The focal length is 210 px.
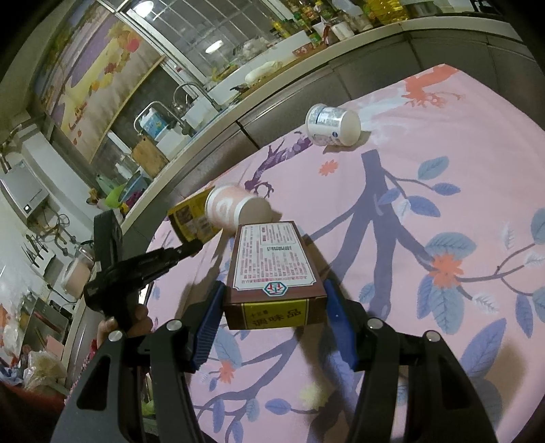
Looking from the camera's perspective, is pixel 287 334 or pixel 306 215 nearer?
pixel 287 334

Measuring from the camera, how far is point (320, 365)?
0.137m

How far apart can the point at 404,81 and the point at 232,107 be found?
0.554 meters

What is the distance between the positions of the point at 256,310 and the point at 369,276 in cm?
9.9

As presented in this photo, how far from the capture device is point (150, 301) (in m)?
0.422

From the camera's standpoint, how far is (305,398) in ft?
0.413

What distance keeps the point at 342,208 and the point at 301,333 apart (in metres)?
0.131

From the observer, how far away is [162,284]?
41.9cm

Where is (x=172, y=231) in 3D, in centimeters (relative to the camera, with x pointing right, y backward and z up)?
(-31.3, -59.0, 0.3)

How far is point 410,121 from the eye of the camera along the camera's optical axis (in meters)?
0.212

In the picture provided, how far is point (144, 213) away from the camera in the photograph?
0.840 meters

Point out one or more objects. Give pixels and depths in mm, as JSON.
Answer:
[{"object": "pink cup", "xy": [232, 211], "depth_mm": 229}]

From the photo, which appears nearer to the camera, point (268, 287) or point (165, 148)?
point (268, 287)

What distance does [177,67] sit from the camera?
2.772 feet

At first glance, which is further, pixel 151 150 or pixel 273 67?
pixel 151 150

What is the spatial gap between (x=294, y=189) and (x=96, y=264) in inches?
10.93

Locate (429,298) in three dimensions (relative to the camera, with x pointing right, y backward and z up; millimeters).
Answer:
(109, -111, -46)

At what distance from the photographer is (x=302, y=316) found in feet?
0.356
